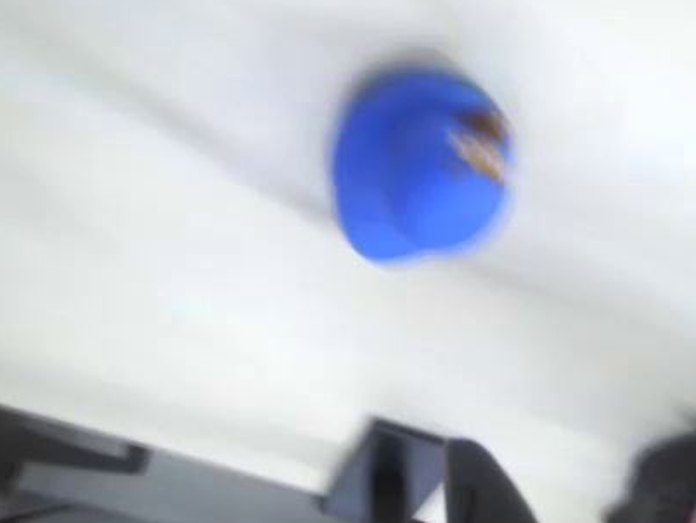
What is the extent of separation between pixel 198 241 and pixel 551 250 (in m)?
0.119

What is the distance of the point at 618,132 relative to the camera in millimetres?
188

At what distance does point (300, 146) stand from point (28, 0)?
0.091 meters

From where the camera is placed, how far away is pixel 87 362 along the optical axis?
221mm

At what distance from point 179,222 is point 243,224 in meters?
0.022

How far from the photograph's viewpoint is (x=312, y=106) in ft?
0.618

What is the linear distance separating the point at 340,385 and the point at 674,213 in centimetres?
12.6

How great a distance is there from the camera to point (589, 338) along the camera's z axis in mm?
212

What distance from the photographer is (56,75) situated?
0.615 ft

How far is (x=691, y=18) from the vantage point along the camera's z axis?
0.177m

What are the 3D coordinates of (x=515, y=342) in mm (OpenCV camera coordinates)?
(59, 29, 214)

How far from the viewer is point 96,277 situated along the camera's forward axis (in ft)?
0.691

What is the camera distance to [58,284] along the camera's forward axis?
0.695ft

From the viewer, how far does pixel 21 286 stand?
0.696ft

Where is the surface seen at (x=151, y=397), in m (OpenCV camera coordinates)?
(-0.075, 0.052, 0.225)

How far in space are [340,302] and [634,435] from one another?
122 mm

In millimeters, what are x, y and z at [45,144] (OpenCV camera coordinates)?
(-99, -38, 196)

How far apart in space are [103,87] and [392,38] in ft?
0.298
